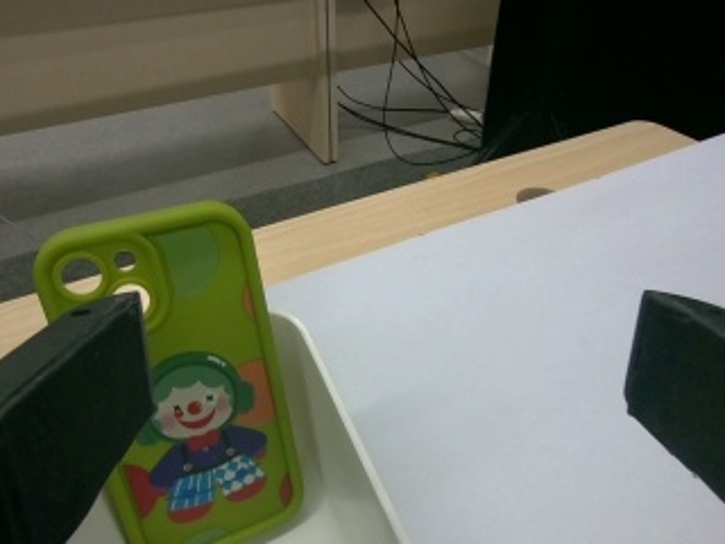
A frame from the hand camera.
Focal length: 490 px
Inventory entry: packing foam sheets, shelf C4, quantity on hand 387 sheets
Tell me which of the spot at pixel (363,48) and the green phone case at (198,375) is more distant from the lens.
spot at pixel (363,48)

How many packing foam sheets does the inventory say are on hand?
The inventory lists 387 sheets on hand.

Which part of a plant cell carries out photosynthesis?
The chloroplast.

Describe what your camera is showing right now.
A green phone case with a cartoon clown on it stands in a white bin on a table with a white covering, between two dark gripper fingers, with loose black cables in the background.

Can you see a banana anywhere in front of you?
No, there isn't one.

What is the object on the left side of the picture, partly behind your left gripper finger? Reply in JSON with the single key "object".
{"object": "green phone case"}

